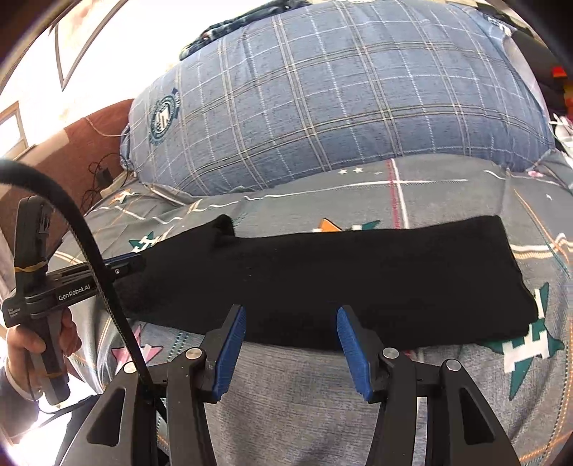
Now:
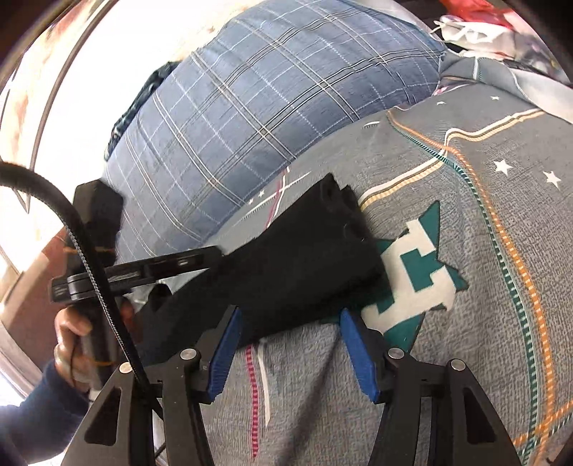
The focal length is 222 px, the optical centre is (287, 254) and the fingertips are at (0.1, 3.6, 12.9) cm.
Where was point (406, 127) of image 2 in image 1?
[525, 202]
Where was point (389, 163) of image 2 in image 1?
[519, 229]
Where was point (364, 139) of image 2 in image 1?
[488, 186]
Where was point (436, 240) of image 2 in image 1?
[545, 310]
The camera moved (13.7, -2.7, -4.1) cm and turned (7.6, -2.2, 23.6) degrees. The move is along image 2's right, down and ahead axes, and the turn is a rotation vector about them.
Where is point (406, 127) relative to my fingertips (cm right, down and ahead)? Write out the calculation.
Same point in image 1: (525, 202)
Lens distortion: too large to triangulate
Depth by eye ≈ 20.2 cm
Right of the camera ≈ 14.0 cm
Down from the camera ≈ -15.0 cm
Offset = (right, down, depth) - fingertips = (14.0, -15.0, 20.2) - (0.1, 3.6, 12.9) = (13.9, -18.6, 7.3) cm
Between the fingers? no
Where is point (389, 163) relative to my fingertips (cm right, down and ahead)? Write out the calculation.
Same point in image 1: (519, 229)
Lens distortion: too large to triangulate
Depth by eye ≈ 17.9 cm
Right of the camera ≈ 9.6 cm
Down from the camera ≈ -8.5 cm
Offset = (right, down, depth) - fingertips = (9.6, -8.5, 17.9) - (0.1, 3.6, 12.9) = (9.5, -12.1, 5.0) cm
Between the fingers? no
